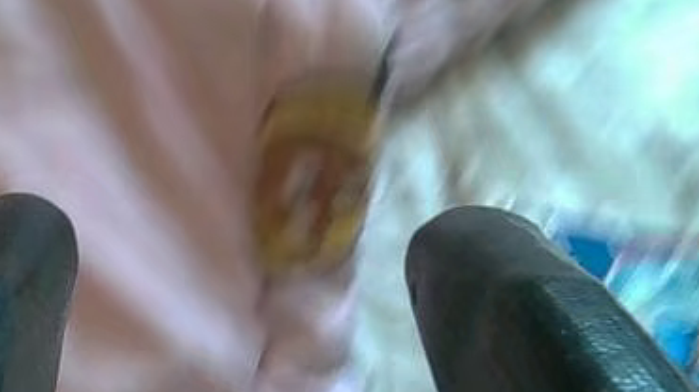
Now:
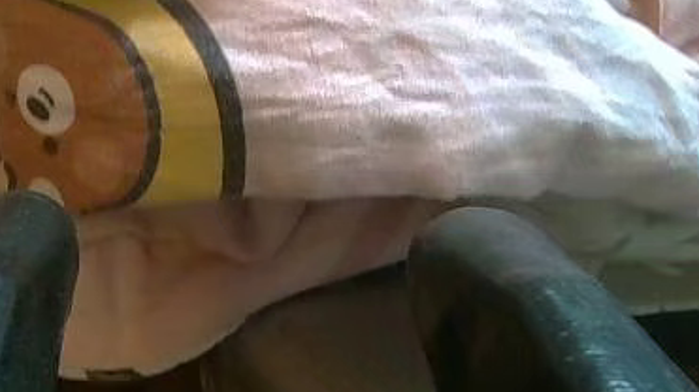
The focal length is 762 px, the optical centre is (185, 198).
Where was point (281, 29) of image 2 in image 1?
out of view
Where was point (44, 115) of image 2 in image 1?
out of view
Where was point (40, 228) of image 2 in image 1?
on the gripper
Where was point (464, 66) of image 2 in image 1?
out of view
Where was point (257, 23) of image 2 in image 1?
out of view
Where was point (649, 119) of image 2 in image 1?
out of view
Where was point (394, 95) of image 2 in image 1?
out of view
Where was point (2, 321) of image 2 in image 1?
on the gripper
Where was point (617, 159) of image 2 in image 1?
out of view
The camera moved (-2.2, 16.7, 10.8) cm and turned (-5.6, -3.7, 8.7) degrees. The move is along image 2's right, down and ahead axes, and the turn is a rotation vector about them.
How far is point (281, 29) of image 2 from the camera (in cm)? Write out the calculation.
Same point in image 1: out of view, so can't triangulate
Estimated depth ≈ 14.0 cm
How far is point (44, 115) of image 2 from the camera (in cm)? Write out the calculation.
Same point in image 1: out of view, so can't triangulate
Estimated depth ≈ 14.8 cm
